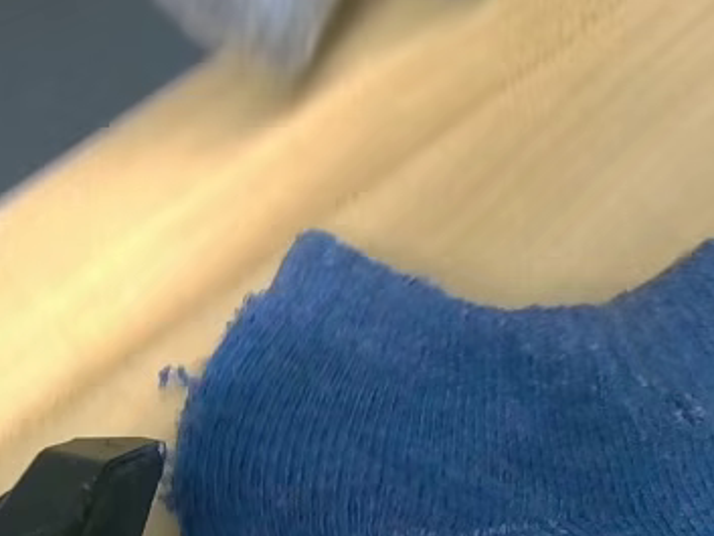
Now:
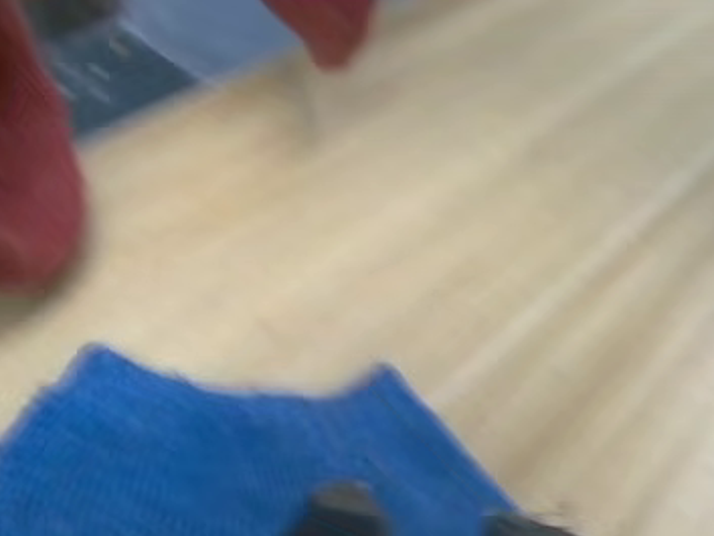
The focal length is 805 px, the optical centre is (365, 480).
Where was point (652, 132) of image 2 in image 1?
out of view
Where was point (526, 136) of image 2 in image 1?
out of view
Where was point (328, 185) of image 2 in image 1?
out of view
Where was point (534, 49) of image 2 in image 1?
out of view
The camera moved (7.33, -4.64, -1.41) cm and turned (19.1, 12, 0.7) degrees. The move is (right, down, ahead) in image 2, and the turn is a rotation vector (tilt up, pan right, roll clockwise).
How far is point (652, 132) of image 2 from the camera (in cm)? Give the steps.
Same point in image 1: out of view, so can't triangulate
Estimated depth ≈ 23.5 cm
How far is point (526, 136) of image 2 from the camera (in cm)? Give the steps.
Same point in image 1: out of view, so can't triangulate
Estimated depth ≈ 23.1 cm
